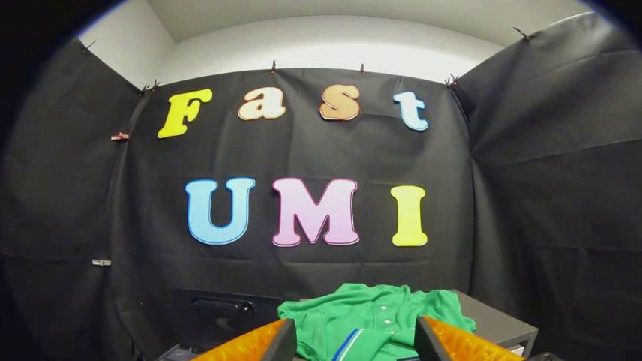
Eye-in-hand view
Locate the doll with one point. I can't tell, because I don't see any doll.
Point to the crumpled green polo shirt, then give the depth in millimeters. 373,333, 256 mm
